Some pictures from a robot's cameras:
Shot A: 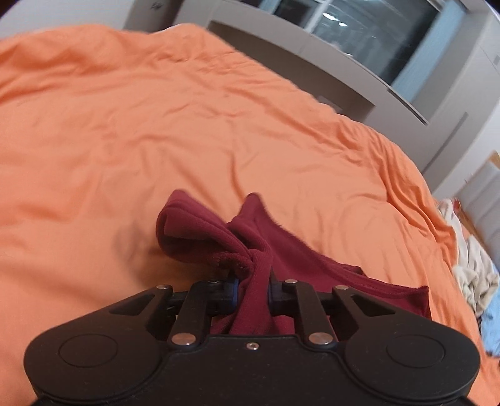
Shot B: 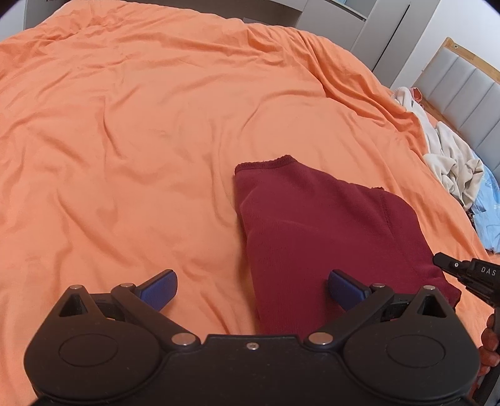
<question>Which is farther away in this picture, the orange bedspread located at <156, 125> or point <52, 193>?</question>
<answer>That would be the orange bedspread located at <156, 125>.</answer>
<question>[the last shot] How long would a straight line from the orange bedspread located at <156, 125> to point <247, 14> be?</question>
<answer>About 1789 mm.</answer>
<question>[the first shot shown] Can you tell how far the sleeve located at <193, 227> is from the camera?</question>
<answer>About 131 mm.</answer>
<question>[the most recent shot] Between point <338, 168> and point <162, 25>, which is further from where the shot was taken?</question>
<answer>It's point <162, 25>.</answer>
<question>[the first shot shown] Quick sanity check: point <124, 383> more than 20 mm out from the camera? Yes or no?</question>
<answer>Yes</answer>
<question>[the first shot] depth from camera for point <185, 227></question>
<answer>Point <185, 227> sits about 132 mm away.</answer>
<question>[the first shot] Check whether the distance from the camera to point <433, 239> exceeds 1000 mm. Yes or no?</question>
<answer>No</answer>
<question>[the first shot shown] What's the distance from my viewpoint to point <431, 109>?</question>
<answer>About 1385 mm from the camera.</answer>
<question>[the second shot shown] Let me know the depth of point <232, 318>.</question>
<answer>Its depth is about 166 mm.</answer>
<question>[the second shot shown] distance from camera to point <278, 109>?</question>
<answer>Somewhere near 457 mm.</answer>
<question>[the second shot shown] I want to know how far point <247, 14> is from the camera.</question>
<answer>1347 mm from the camera.</answer>
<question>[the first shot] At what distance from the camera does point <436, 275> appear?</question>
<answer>Depth: 489 mm.</answer>
